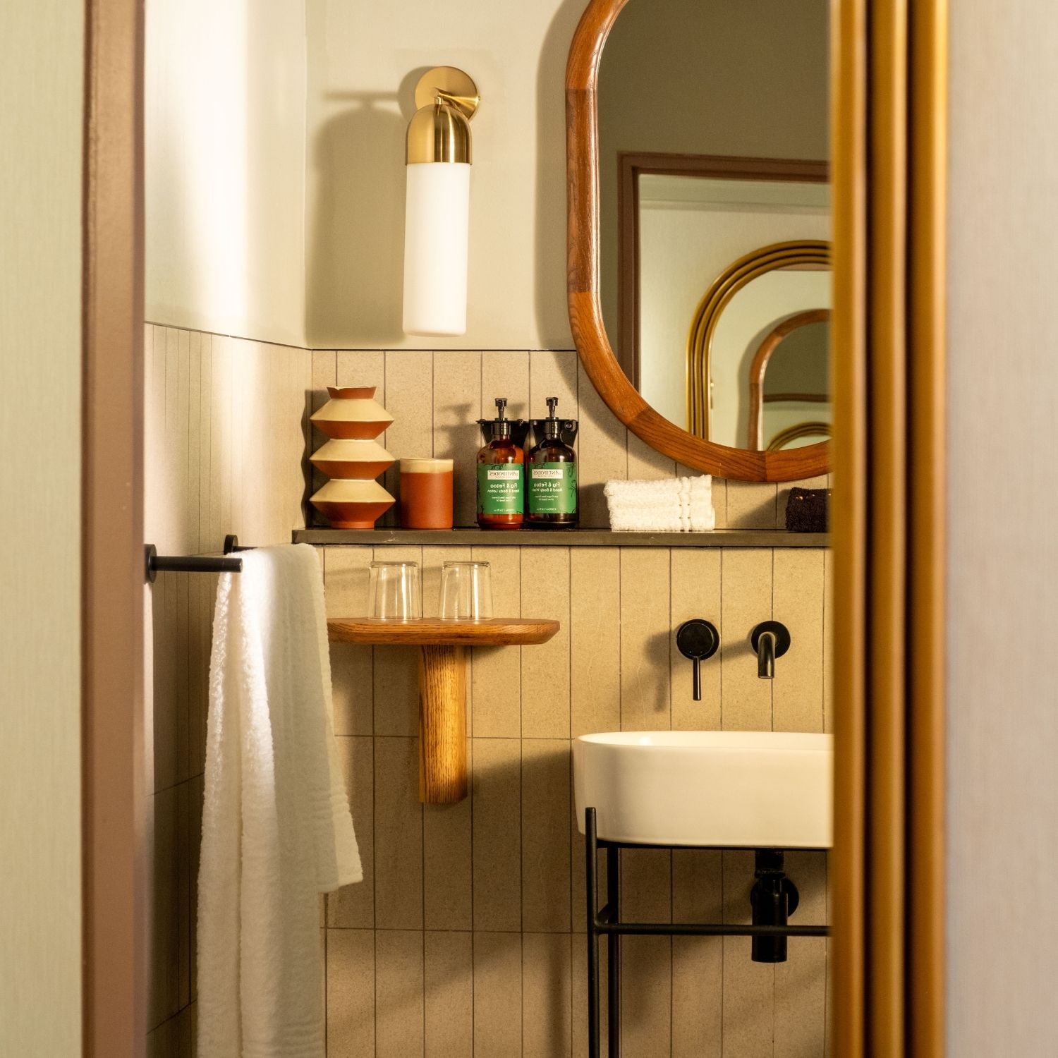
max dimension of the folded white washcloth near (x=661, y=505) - 0.16 m
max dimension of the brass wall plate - 0.10 m
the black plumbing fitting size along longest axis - 0.16 m
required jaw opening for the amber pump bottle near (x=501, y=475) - 0.07 m
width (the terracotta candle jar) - 0.08 m
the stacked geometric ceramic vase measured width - 0.12 m
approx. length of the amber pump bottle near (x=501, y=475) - 0.20 m
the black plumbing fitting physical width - 0.07 m
